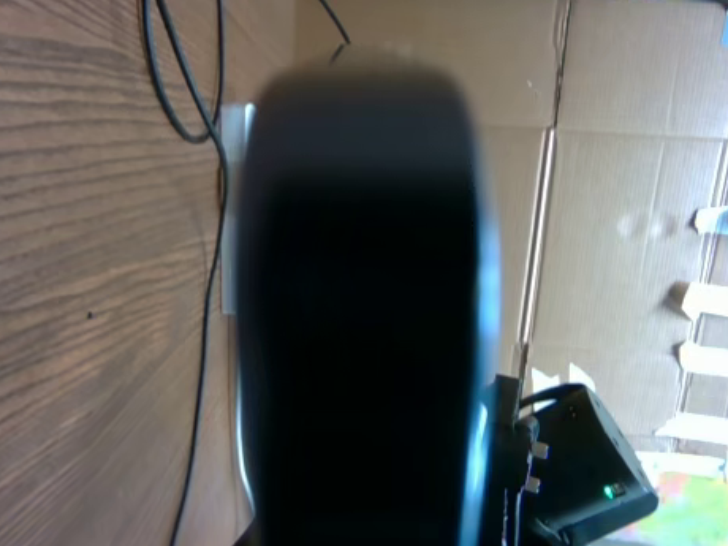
Assess if point (75, 401) is at a larger distance from the camera than point (519, 254).
=> no
How far away from the viewer does point (705, 467) sit?
=> It's about 1.025 m away.
How far into the scene is point (152, 519), counting from the camera?
=> It's 0.369 m away.
